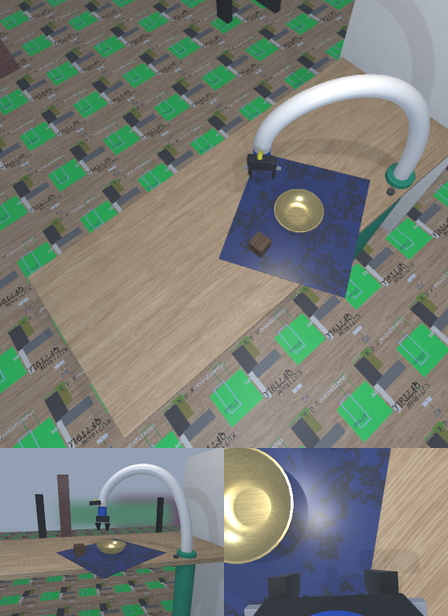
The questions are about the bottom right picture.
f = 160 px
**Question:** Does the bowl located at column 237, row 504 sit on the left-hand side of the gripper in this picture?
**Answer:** yes

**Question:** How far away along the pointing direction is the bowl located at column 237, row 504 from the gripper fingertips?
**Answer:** 3.7 inches

